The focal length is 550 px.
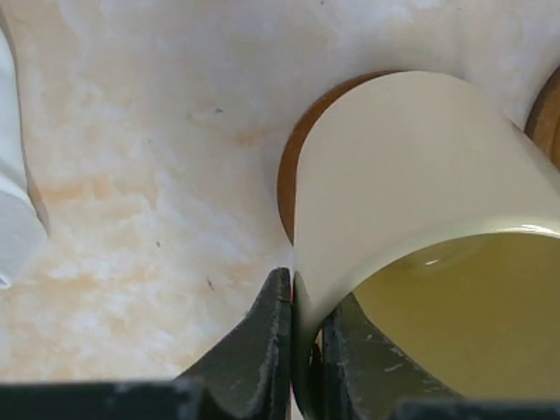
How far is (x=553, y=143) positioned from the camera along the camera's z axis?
9.73 inches

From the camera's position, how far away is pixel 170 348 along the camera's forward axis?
309 mm

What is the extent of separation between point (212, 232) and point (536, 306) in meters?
0.167

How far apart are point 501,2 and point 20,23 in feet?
0.708

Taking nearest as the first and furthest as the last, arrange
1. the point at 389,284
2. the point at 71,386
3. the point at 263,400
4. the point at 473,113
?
the point at 71,386
the point at 263,400
the point at 473,113
the point at 389,284

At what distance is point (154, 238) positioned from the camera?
0.287 metres

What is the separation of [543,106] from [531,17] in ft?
0.130

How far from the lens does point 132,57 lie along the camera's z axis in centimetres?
25.8

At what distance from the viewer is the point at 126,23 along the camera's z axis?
0.830 feet

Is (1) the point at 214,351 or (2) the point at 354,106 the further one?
(2) the point at 354,106

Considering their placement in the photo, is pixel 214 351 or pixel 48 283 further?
pixel 48 283

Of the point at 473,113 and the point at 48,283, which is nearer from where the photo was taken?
the point at 473,113

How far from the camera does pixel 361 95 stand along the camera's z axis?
0.183m

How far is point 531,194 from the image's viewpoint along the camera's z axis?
108 mm

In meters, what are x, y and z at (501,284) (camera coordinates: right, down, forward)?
(0.074, 0.025, 0.180)

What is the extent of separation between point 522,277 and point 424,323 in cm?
3.5

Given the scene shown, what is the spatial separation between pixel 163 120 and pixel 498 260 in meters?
0.164

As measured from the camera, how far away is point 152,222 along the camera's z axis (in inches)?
11.20

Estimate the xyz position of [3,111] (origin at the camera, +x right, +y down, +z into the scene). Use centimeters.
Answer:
(-12.8, -4.6, 26.1)

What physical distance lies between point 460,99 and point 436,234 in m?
0.076

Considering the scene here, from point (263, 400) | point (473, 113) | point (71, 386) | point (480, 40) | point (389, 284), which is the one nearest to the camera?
point (71, 386)

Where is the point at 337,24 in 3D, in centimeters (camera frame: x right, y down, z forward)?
(2.6, -8.3, 24.6)

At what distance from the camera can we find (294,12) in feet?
0.807
